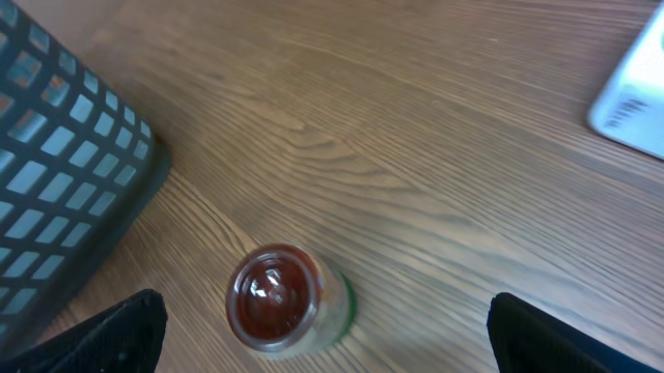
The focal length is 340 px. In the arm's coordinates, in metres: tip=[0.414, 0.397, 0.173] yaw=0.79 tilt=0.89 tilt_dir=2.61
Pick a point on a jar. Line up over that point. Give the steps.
Jar: at (288, 294)
Spot straight below the gripper: (396, 327)
Error right in the picture ≈ -0.050 m
Error up in the picture ≈ 0.015 m
Picture right, in the arm's axes = (cos(yaw), sin(yaw)) = (cos(0.79), sin(0.79)) = (0.704, 0.710)
Picture up, in the arm's axes = (-sin(yaw), cos(yaw)) = (-0.710, 0.704)
Move = error right × picture right + error up × picture up = -0.050 × (0.704, 0.710) + 0.015 × (-0.710, 0.704) = (-0.046, -0.025) m
Target = tip + move = (0.414, 0.397) + (-0.046, -0.025) = (0.368, 0.372) m
Length of the move = √((-0.046)² + (-0.025)²) = 0.052 m
Lined up to begin with (within 0.02 m)? 0.052 ≥ 0.02, so no
